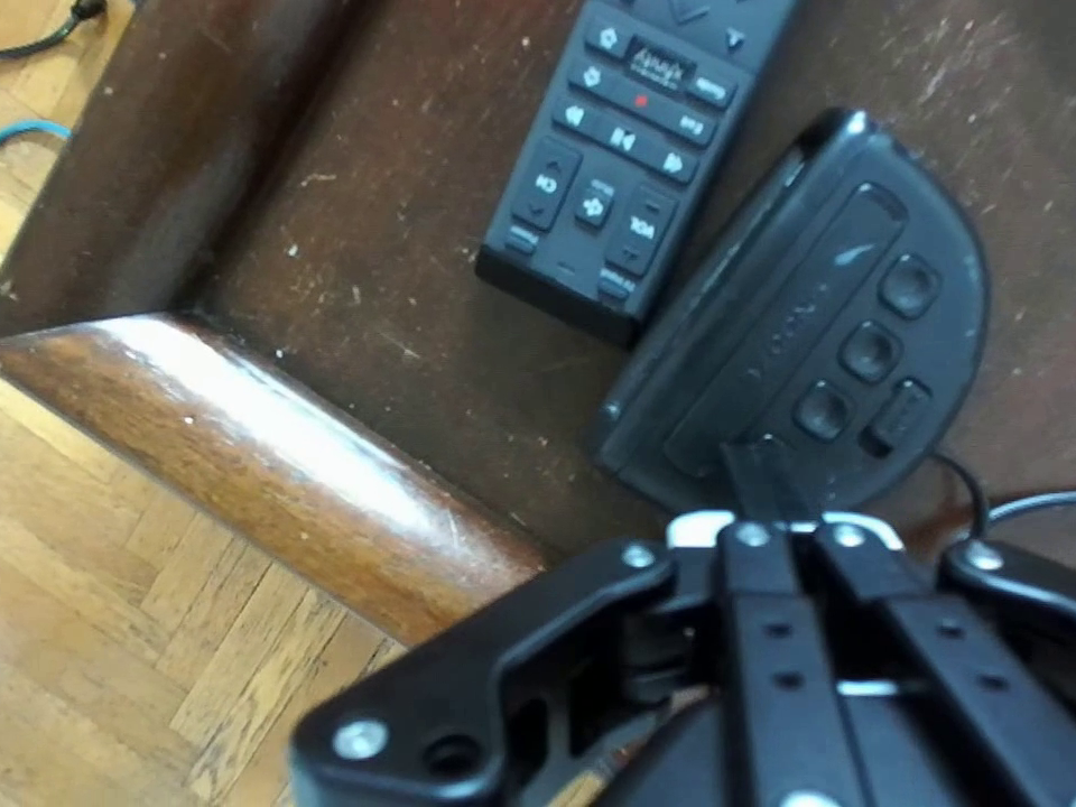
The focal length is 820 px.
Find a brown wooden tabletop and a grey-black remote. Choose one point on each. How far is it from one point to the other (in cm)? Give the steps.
Brown wooden tabletop: at (381, 370), depth: about 22.1 cm
Grey-black remote: at (615, 157), depth: about 19.1 cm
Difference across the image: about 7.9 cm
Depth difference = 22.1 - 19.1 = 3.0 cm
Total distance = sqrt(difference across the image^2 + depth difference^2) = sqrt(7.9^2 + 3.0^2) = 8.5 cm
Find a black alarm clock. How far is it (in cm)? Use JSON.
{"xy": [901, 370], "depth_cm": 17.0}
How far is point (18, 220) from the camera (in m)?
0.944
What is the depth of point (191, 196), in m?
0.206
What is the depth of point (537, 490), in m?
0.221
